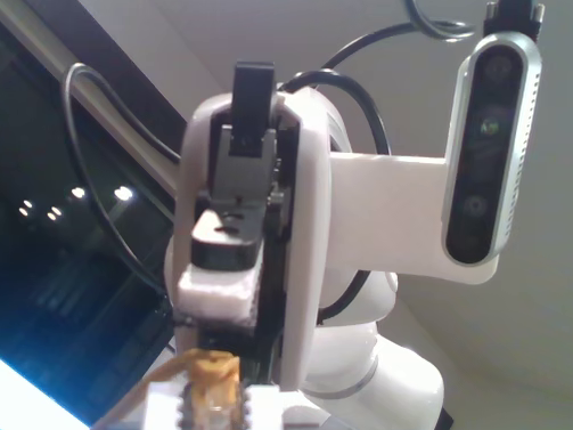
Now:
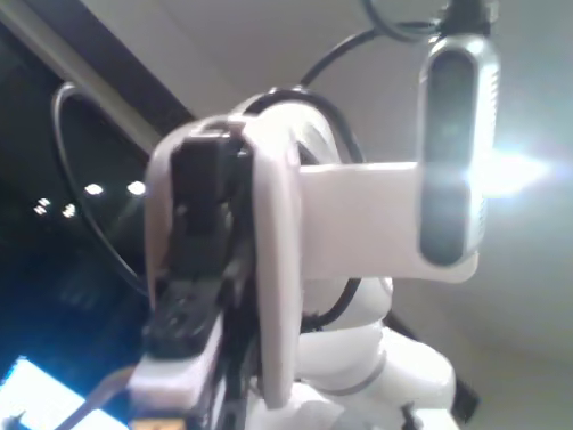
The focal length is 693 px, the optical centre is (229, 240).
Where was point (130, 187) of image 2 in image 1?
[117, 192]
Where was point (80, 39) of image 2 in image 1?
[74, 42]
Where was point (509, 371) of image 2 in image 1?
[485, 395]
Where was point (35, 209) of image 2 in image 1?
[20, 210]
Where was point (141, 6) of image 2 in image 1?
[138, 12]
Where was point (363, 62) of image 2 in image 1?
[356, 80]
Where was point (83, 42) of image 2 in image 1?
[78, 45]
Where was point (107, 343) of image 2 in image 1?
[84, 350]
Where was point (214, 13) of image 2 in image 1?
[210, 23]
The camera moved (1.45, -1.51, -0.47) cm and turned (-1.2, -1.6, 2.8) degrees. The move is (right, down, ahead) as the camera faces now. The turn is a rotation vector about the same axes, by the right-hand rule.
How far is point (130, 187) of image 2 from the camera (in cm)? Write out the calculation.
Match in image 1: (117, 192)
Lens distortion: small
Without the rotation = (117, 192) rotated by (1.2, 1.6, -2.8) degrees = (134, 183)
Shift in x = 134 - 130 = 4 px, too small to triangulate
Estimated depth ≈ 329.7 cm
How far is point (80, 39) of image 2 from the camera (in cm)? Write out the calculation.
Match in image 1: (74, 42)
Lens distortion: small
Without the rotation = (74, 42) rotated by (1.2, 1.6, -2.8) degrees = (83, 35)
Shift in y = 35 - 39 = -4 px, too small to triangulate
Estimated depth ≈ 240.9 cm
